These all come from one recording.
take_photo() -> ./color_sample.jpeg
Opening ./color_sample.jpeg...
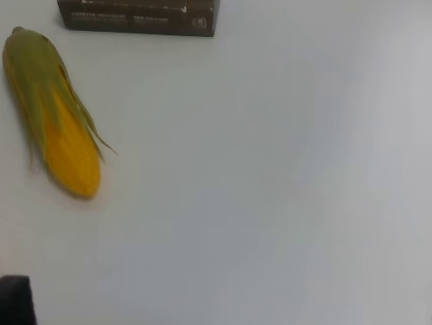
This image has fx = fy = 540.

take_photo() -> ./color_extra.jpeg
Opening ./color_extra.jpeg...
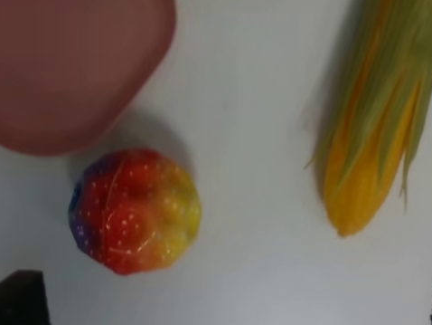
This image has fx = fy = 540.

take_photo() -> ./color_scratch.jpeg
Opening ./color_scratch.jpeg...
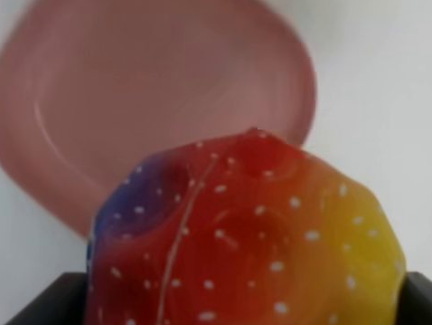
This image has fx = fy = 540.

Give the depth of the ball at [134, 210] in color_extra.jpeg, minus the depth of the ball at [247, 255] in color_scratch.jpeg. 167 mm
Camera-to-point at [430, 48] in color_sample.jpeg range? about 479 mm
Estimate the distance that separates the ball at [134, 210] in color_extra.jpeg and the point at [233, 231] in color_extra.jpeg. about 63 mm
